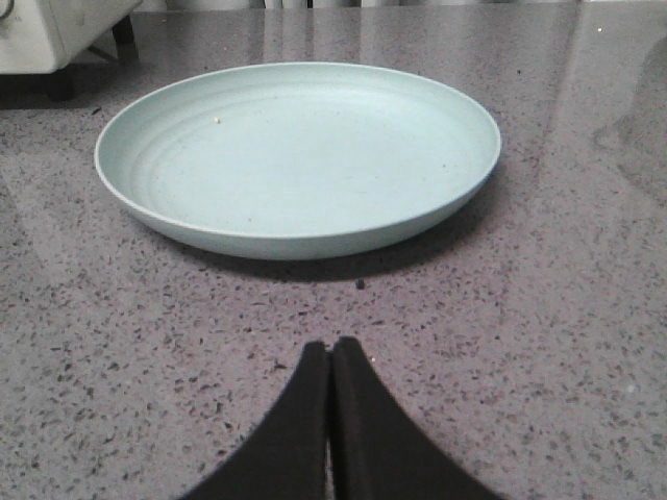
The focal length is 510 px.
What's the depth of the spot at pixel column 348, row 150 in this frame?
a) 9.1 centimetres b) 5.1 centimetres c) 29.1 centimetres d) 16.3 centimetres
c
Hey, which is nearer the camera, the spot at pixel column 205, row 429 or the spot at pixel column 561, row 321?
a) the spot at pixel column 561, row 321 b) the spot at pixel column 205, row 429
b
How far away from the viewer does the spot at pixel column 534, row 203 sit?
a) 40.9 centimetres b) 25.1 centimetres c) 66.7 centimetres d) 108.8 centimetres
b
